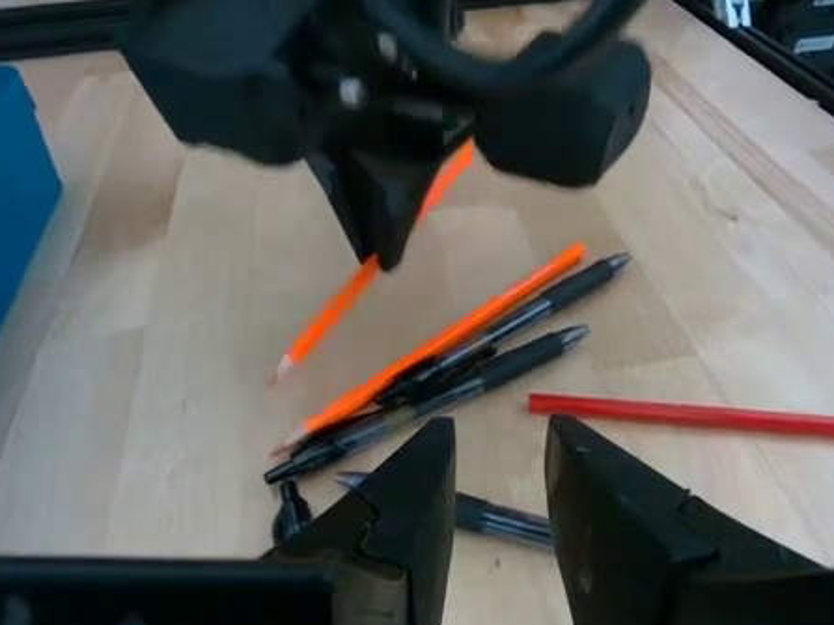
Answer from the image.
False or true: from the camera, it is false that the red pencil @ (x=760, y=422) is left of the black pen @ (x=487, y=517)?
Answer:
True
Scanning the photo from right to left, which object comes up first: the black pen @ (x=487, y=517) or the red pencil @ (x=760, y=422)?
Answer:
The red pencil
